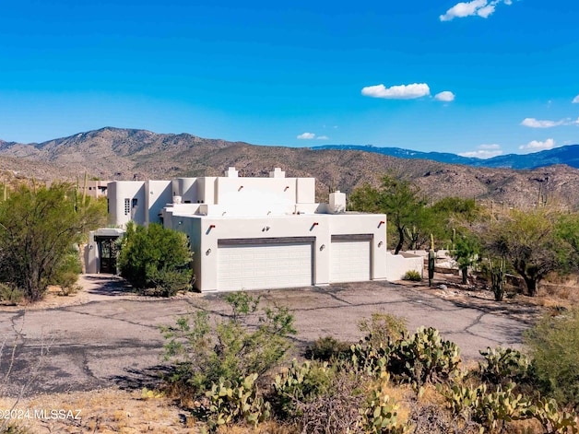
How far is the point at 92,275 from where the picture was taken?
2609 centimetres

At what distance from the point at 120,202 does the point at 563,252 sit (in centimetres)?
3532

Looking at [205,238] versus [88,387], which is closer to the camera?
[88,387]

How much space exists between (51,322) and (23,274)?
3830 mm

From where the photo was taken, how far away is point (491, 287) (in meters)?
23.5

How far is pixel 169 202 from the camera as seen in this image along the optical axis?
41510 mm

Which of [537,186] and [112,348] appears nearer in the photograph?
[112,348]

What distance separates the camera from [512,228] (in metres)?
22.7

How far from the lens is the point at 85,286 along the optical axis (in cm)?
2270

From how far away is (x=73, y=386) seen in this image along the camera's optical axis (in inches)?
408

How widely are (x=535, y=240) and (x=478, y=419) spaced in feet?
50.0

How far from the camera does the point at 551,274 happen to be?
1019 inches

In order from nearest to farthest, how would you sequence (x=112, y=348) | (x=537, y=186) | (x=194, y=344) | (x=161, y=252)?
(x=194, y=344) < (x=112, y=348) < (x=161, y=252) < (x=537, y=186)

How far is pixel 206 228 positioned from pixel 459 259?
42.1ft

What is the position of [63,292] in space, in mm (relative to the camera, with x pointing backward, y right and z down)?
(-20137, -9590, 3204)

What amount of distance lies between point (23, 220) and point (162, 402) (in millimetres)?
11784

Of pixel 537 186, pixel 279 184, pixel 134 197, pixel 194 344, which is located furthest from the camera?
pixel 537 186

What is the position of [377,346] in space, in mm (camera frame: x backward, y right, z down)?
(-11903, 2201, 3229)

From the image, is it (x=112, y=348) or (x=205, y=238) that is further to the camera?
(x=205, y=238)

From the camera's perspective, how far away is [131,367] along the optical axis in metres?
11.8

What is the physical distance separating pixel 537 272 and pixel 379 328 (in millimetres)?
13762

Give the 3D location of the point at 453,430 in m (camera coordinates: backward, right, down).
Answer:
(-8.46, 2.91, 3.80)

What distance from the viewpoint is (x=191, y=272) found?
71.3ft
